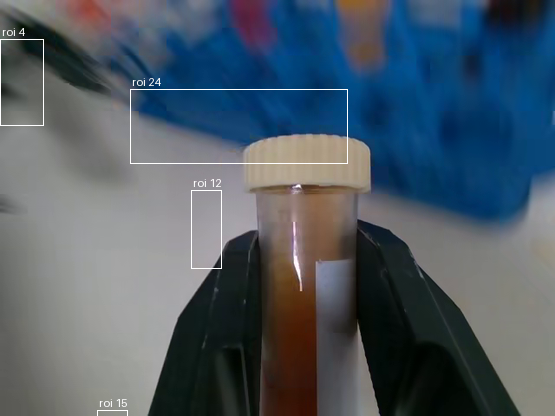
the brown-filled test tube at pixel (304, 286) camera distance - 7.8 centimetres
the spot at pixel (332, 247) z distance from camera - 7.9 centimetres
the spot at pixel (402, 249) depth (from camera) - 7.7 centimetres
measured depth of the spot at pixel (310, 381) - 7.7 centimetres
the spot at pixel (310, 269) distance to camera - 7.8 centimetres
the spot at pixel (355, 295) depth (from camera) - 8.4 centimetres
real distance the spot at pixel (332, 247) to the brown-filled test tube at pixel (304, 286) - 1.1 centimetres
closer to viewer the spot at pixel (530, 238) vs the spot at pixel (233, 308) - the spot at pixel (233, 308)
